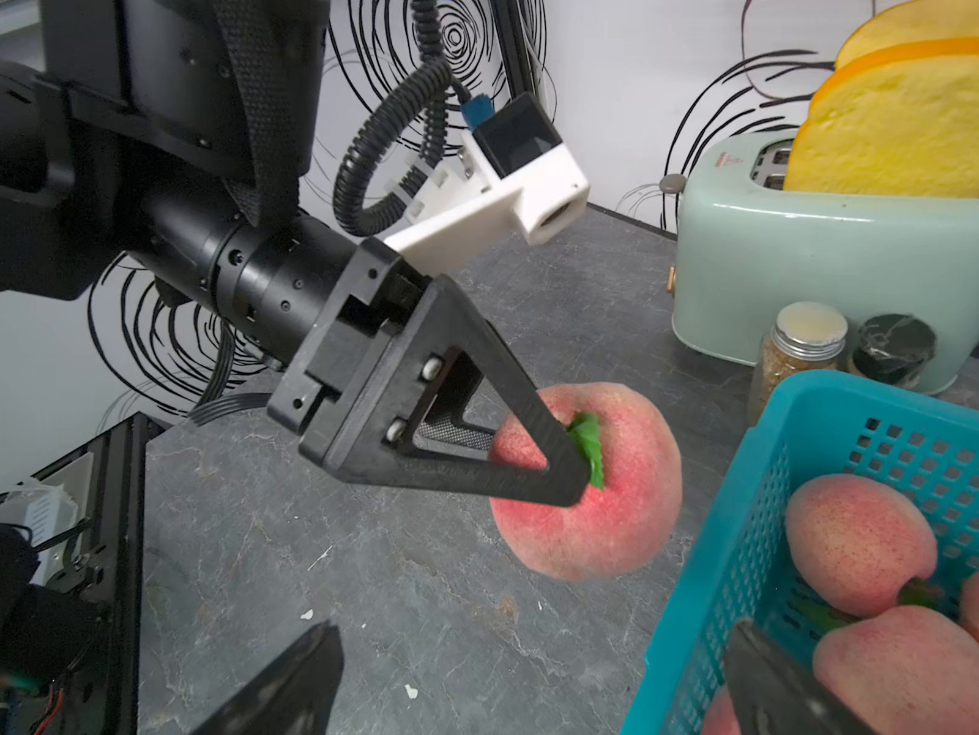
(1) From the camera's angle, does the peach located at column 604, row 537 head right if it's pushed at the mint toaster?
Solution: yes
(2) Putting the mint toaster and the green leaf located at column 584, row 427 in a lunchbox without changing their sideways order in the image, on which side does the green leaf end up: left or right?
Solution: left
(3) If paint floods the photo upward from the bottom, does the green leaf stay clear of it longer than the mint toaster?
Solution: no
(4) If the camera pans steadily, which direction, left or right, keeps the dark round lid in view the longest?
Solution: right
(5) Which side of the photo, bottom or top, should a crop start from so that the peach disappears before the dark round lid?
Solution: bottom
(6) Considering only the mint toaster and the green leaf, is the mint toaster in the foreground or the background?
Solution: the background
